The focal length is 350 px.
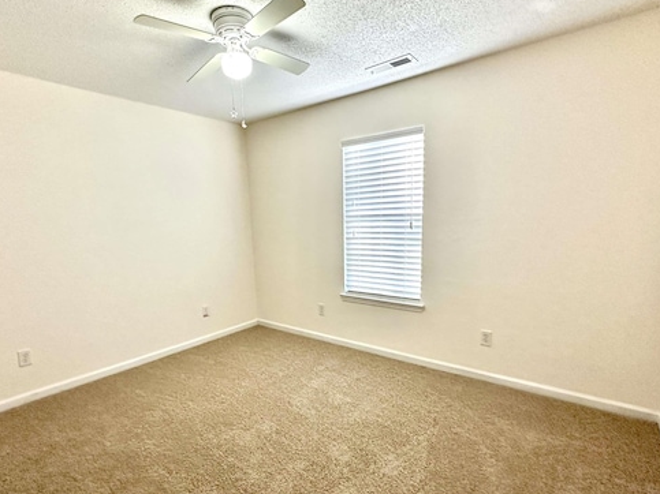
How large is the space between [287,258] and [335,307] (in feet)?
2.67

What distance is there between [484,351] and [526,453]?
36.8 inches

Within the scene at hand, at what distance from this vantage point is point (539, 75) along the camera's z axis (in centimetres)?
247

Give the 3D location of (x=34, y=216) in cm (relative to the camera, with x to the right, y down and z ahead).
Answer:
(-225, -23, 250)

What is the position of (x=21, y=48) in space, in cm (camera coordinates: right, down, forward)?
(-188, -120, 208)

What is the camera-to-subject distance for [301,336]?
388 centimetres

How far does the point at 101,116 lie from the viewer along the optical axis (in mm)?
2886

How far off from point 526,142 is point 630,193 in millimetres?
661

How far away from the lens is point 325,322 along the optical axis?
3.72 metres

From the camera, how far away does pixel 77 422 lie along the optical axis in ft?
7.10

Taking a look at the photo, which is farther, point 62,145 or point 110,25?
point 62,145

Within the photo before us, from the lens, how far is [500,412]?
234 centimetres

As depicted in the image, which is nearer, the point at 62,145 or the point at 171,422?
the point at 171,422

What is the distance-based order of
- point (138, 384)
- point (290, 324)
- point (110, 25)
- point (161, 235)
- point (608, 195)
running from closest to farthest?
point (110, 25) < point (608, 195) < point (138, 384) < point (161, 235) < point (290, 324)

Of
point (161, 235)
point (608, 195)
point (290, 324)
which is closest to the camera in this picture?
point (608, 195)

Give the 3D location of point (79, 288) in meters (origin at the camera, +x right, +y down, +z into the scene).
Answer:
(-2.11, 0.36, 2.74)

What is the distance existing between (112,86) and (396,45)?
2.18 m

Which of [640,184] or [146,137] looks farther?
[146,137]

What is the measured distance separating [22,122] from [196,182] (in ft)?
4.76

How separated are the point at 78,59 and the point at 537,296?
350cm

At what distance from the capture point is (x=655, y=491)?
166 cm

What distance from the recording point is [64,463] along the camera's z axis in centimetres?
176

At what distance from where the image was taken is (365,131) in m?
3.27
